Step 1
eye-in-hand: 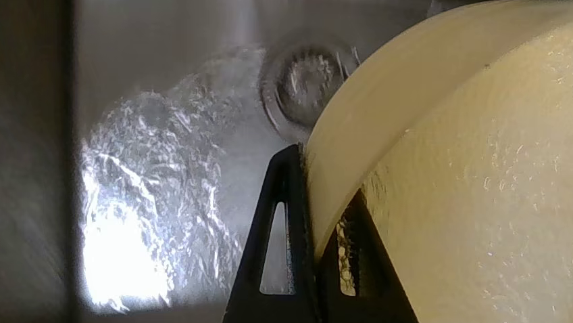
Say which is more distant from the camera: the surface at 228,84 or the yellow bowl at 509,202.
The surface at 228,84 lies farther out.
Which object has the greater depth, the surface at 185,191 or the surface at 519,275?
The surface at 185,191 is deeper.
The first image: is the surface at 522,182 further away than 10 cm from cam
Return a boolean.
true
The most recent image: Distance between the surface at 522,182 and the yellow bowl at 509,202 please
It's about 0.8 cm.
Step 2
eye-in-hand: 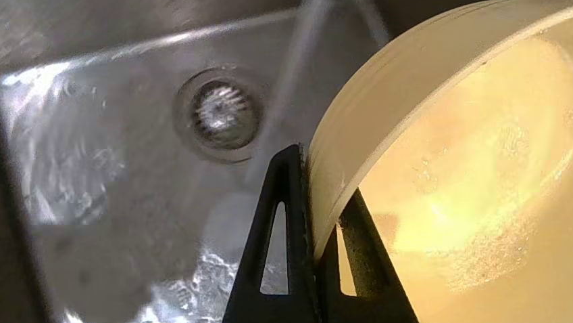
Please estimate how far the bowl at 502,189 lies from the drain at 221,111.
roughly 38.3 cm
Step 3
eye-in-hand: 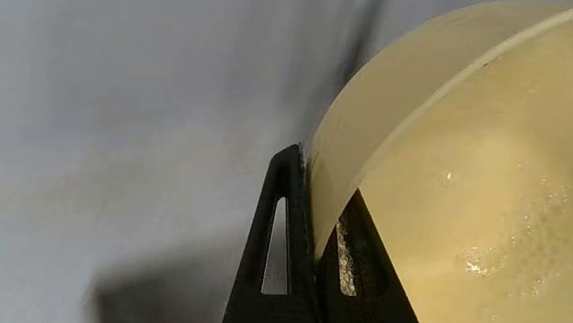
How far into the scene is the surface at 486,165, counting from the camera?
About 16.6 cm from the camera.
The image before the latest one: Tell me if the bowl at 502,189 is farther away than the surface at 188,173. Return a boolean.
false
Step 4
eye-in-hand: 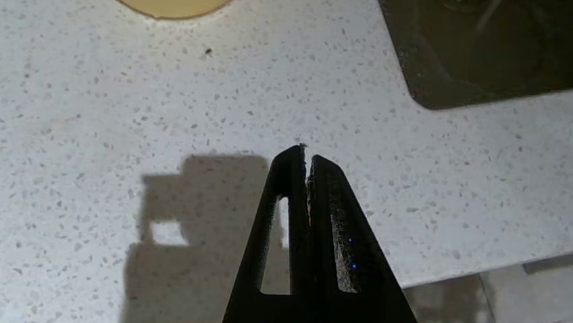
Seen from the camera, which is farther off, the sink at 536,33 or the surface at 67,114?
The sink at 536,33, it's more distant.
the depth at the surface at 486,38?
30.8 cm.
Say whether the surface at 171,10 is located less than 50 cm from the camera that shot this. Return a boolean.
true
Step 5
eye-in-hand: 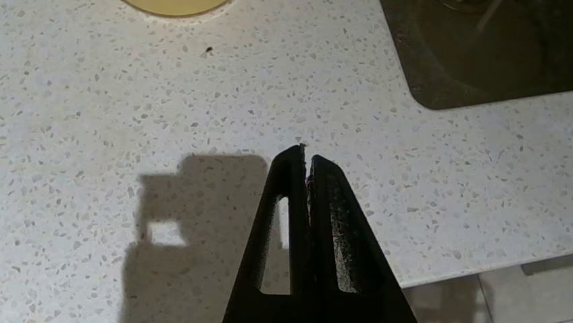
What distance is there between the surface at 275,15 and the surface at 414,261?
About 18.0 cm.
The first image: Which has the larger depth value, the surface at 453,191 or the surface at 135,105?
The surface at 135,105 is farther.
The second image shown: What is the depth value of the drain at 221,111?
Roughly 51.2 cm.
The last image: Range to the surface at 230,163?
I'd estimate 25.7 cm.
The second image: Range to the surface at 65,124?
About 46.0 cm from the camera.
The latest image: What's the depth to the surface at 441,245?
Roughly 25.2 cm.
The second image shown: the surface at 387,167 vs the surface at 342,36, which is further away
The farther one is the surface at 342,36.
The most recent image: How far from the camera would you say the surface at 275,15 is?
That's 29.8 cm.
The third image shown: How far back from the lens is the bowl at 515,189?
Maybe 16.9 cm.
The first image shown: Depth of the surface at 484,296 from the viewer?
The camera is 16.2 cm from the surface at 484,296.
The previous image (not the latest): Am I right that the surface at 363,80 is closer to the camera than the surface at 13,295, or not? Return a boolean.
false
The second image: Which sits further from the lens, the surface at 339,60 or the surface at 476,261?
The surface at 339,60 sits farther back.
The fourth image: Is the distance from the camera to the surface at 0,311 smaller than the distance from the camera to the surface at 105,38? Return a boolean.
true
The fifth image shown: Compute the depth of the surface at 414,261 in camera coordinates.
24.7 cm, roughly.
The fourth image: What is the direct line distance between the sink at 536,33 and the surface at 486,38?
Roughly 3.6 cm in a straight line.
